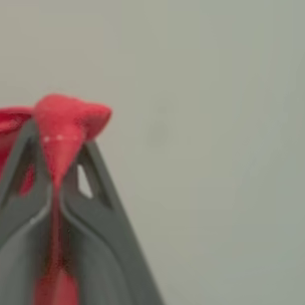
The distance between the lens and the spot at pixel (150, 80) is 14.7 inches.
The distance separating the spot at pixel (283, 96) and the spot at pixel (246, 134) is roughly 1.5 inches.
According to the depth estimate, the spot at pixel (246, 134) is 14.9 inches from the camera.
